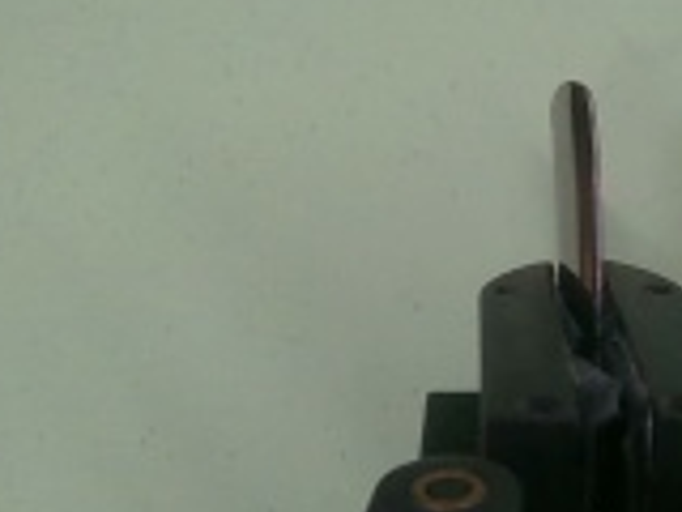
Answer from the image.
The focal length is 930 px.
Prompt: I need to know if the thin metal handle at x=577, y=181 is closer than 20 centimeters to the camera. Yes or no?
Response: Yes

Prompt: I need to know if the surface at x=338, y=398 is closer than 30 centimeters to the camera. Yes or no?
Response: Yes

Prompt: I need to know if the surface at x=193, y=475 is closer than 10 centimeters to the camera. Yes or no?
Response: No

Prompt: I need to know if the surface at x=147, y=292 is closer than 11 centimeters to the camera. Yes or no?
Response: No

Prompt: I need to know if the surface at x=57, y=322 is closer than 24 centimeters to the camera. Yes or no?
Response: Yes

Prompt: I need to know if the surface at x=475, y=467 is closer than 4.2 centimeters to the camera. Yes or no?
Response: No

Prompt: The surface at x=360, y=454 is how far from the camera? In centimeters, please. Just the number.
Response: 13.0

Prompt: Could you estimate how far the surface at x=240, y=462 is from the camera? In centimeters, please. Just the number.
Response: 13.9

